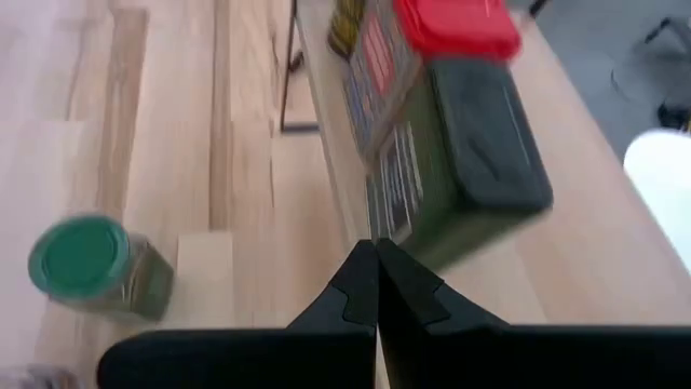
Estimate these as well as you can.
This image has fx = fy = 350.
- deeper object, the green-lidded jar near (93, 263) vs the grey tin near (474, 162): green-lidded jar
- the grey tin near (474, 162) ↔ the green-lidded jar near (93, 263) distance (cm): 18.9
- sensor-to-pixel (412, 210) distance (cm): 13.3
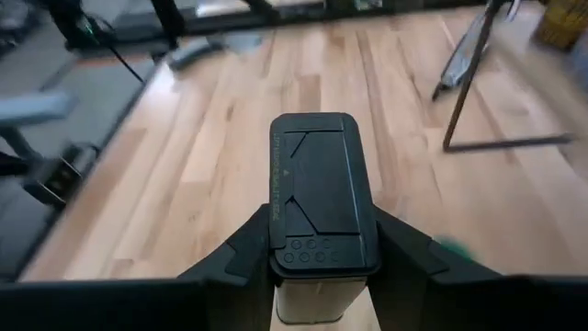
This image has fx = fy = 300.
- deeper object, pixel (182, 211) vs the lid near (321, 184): pixel (182, 211)
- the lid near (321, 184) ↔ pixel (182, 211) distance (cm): 29.2
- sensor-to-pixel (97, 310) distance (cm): 3.6
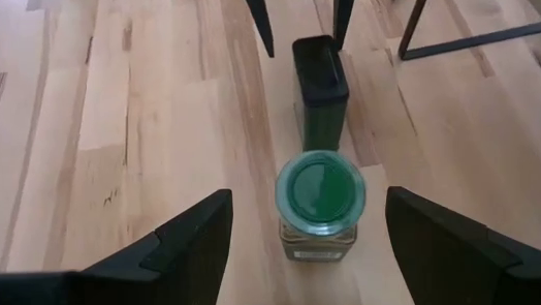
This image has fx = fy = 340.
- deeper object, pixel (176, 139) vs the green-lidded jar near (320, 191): pixel (176, 139)
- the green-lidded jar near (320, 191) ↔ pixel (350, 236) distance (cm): 3.1
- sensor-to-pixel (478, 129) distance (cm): 28.9
